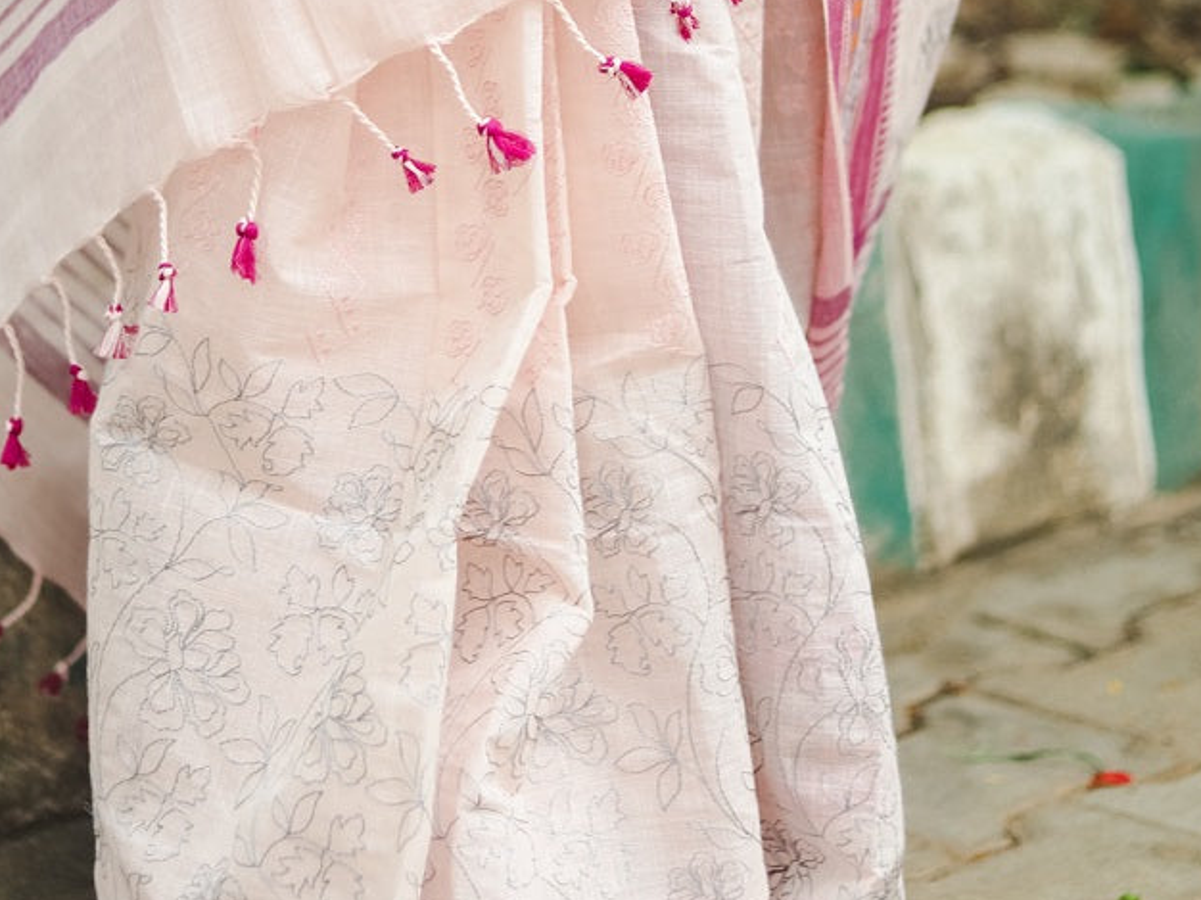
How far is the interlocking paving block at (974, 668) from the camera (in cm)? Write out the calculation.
Edge pixels: (895, 723), (1071, 649)
True size ≈ 18.7 cm
Apparent size = √((1071 - 895)² + (723 - 649)²) = 191 px
Focal length ≈ 3070 px
Distance from the camera = focal length · true size / apparent size = 3070 · 18.7 / 191 = 300.6 cm
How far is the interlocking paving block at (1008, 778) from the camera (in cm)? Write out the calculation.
Edge pixels: (900, 760), (1125, 760)
True size ≈ 19.9 cm
Apparent size = 1125 - 900 = 225 px
Distance from the camera = focal length · true size / apparent size = 3070 · 19.9 / 225 = 271.5 cm
